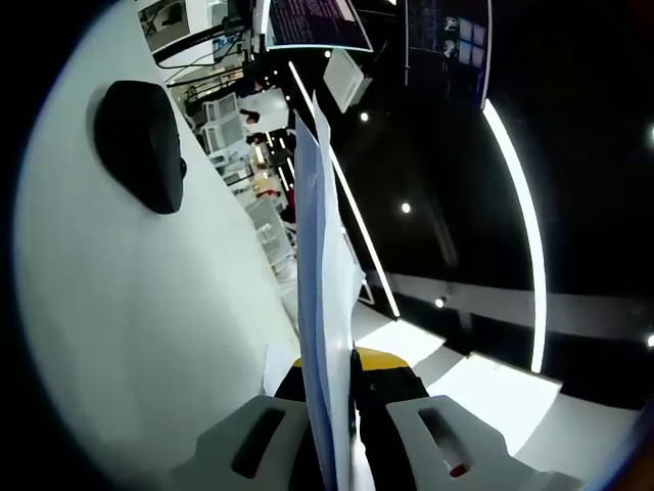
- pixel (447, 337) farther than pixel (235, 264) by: 3.1 m
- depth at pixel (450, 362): 2.8 m
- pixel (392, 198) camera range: 3.4 m
